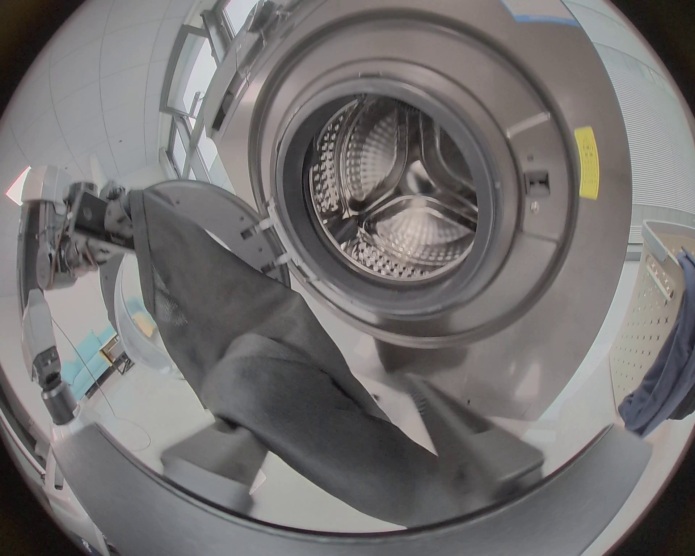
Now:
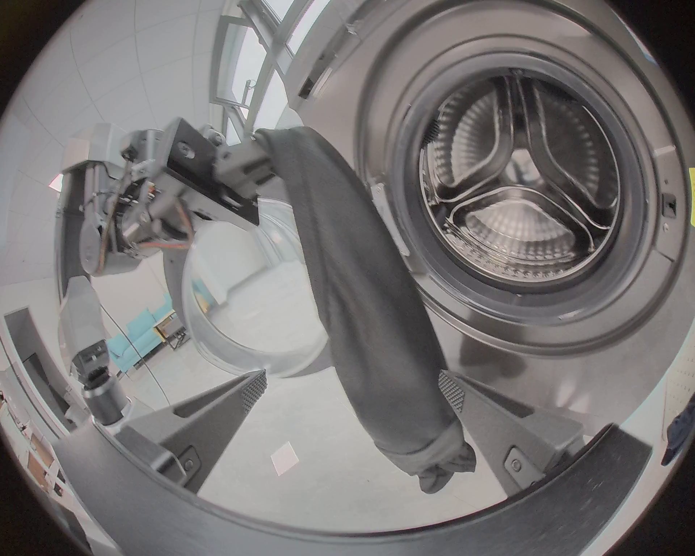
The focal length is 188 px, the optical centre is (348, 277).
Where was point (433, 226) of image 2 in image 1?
[327, 240]
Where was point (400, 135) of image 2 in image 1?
[277, 164]
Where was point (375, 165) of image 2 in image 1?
[267, 189]
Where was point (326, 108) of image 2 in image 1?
[230, 139]
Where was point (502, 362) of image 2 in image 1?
[399, 356]
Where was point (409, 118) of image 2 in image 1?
[281, 149]
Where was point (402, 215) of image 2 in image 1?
[290, 230]
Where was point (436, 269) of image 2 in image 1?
[324, 276]
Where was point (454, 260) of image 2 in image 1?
[345, 266]
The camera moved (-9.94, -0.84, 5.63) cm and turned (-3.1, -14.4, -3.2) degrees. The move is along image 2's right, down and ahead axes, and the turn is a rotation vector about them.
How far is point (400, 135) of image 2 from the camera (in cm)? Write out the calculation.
In image 1: (277, 164)
Lens distortion: too large to triangulate
Depth by eye ≈ 20.0 cm
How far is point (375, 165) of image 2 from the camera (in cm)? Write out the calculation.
In image 1: (267, 189)
Lens distortion: too large to triangulate
Depth by eye ≈ 26.5 cm
